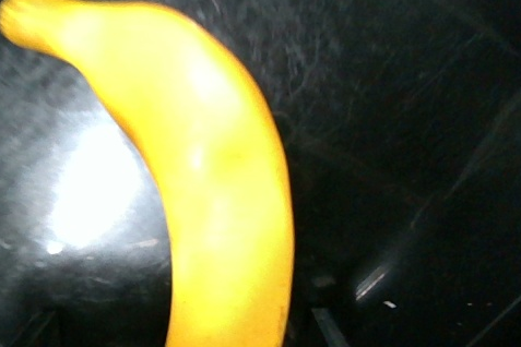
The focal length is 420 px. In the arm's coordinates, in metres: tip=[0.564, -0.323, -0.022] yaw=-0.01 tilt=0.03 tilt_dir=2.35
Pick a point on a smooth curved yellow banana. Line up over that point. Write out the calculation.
Smooth curved yellow banana: at (191, 108)
Spot straight below the gripper: (186, 319)
Error right in the image ≈ 0.007 m
Error up in the image ≈ 0.079 m
Image right, in the arm's axes = (cos(yaw), sin(yaw)) = (cos(-0.01), sin(-0.01)) = (1.000, -0.010)
Image up, in the arm's axes = (-sin(yaw), cos(yaw)) = (0.010, 1.000)
Move = error right · image right + error up · image up = 0.007 · (1.000, -0.010) + 0.079 · (0.010, 1.000) = (0.008, 0.079) m
New position = tip + move = (0.564, -0.323) + (0.008, 0.079) = (0.572, -0.244) m
Distance to move = √(0.008² + 0.079²) = 0.079 m
Already lined up (within 0.02 m)? 0.079 ≥ 0.02, so no
